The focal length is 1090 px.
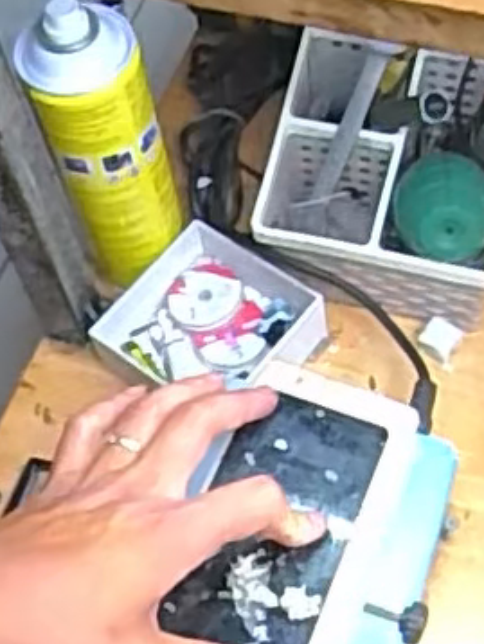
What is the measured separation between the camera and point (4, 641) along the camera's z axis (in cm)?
39.8

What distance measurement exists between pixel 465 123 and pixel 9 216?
278mm

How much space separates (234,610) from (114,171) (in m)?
0.252

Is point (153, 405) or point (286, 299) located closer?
point (153, 405)

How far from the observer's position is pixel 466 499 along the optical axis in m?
0.621

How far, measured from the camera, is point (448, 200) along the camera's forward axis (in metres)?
0.582

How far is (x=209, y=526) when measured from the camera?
0.444 metres

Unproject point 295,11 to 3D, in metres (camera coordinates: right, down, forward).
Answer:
(0.015, -0.087, 0.301)

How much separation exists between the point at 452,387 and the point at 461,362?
0.066ft

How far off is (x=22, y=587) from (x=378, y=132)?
348 mm

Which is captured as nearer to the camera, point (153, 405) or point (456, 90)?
point (153, 405)

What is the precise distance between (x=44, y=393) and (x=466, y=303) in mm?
267

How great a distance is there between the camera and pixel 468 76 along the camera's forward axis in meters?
0.647

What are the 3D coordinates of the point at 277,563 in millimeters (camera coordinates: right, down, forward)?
(16, 105, 477)

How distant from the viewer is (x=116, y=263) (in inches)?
26.88

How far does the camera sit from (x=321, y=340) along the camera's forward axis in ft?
2.227

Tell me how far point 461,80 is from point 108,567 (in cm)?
37.8

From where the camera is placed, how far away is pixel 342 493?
19.39 inches

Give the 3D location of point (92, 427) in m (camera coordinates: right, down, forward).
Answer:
(-0.066, 0.046, 0.489)

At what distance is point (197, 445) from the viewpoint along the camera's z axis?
18.43 inches

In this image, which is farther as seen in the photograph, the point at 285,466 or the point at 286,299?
the point at 286,299
